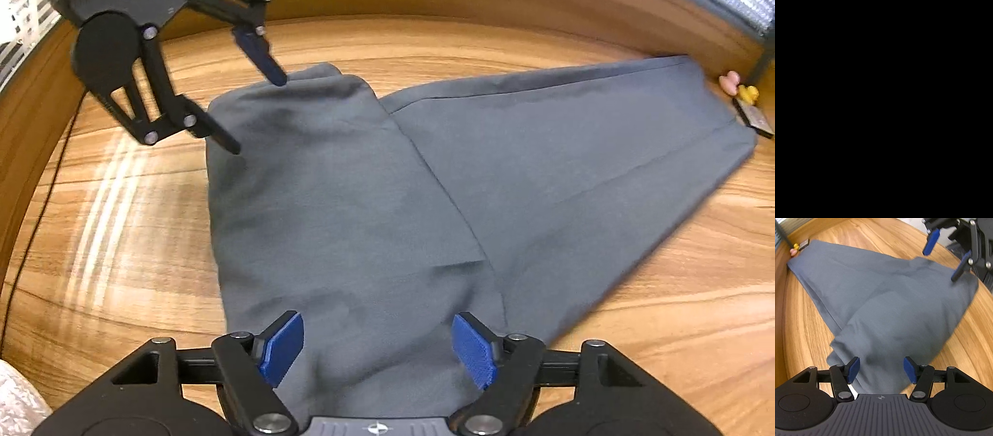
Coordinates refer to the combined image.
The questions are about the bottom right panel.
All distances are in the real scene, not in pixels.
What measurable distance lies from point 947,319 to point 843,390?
0.191m

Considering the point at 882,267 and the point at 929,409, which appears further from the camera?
the point at 882,267

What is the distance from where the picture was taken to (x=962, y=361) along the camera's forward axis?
168 millimetres

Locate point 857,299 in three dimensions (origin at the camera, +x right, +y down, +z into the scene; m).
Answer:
(-0.053, -0.055, 0.241)

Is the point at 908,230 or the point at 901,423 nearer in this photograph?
the point at 901,423

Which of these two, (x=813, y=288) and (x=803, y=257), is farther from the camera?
(x=803, y=257)

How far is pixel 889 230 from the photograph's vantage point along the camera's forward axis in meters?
0.357

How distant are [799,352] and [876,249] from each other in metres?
0.335

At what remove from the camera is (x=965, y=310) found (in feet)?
0.656

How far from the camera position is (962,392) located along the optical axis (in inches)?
2.18

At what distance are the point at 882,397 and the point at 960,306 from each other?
212 millimetres

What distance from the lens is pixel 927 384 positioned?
71 mm

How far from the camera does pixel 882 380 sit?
176mm

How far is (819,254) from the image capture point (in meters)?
0.374

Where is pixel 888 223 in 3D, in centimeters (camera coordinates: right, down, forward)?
(2.2, -44.3, 39.5)

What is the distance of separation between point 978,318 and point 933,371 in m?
0.187

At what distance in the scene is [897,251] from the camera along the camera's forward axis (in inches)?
11.41
